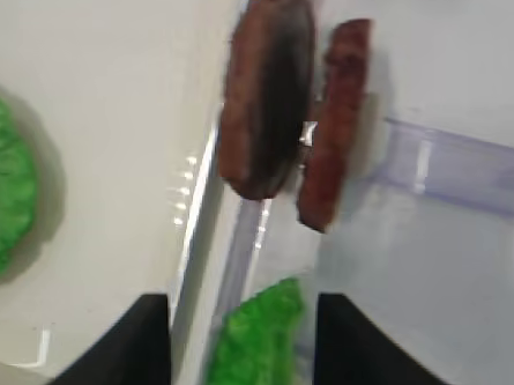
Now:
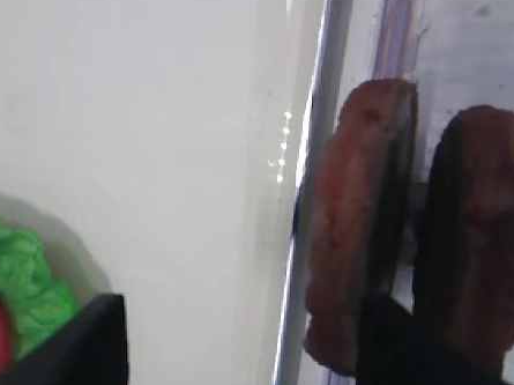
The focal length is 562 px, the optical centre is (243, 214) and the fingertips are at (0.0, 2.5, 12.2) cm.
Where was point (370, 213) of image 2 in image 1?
[266, 55]
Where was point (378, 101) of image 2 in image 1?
out of view
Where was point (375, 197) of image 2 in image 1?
[269, 48]
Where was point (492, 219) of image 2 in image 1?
[341, 58]
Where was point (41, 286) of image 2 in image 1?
[5, 141]
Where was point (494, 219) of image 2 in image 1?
[342, 58]
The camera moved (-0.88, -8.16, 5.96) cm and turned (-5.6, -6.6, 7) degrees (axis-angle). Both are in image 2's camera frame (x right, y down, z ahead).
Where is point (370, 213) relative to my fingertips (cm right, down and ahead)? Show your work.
Same point in image 1: (266, 55)
Lens distortion: small
Corrected for the turn = (266, 55) rotated by (5.6, 6.6, -7) degrees = (309, -14)
Shift in y = -14 - 213 = -227 px
Pixels from centre = -14 - 214 = -228 px
Depth = (focal length * move down - pixels from centre * move ahead) / shift = (562 * (-8.16) - (-228) * 5.96) / (-227) = (-4585.92 - (-1358.88)) / (-227) = -3227.04 / (-227) = 14.2 cm
Right of the camera = (x - centre x) * depth / focal length = (370 - 243) * 14.2 / 562 = 3.2 cm
Down from the camera = (y - centre y) * depth / focal length = (213 - 214) * 14.2 / 562 = 0.0 cm
From the fingertips = (right, down, depth) - fingertips = (3.2, 0.0, 14.2) - (0.0, 2.5, 12.2) = (3.2, -2.5, 2.0) cm
Would the fingertips close on that exact spot? no
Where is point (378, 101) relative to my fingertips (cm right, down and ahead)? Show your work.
Same point in image 1: out of view, so can't triangulate
Estimated depth ~ 15.4 cm
Right of the camera = (x - centre x) * depth / focal length = (378 - 243) * 15.4 / 562 = 3.7 cm
Down from the camera = (y - centre y) * depth / focal length = (101 - 214) * 15.4 / 562 = -3.1 cm
From the fingertips = (right, down, depth) - fingertips = (3.7, -3.1, 15.4) - (0.0, 2.5, 12.2) = (3.7, -5.6, 3.2) cm
Would the fingertips close on that exact spot? no
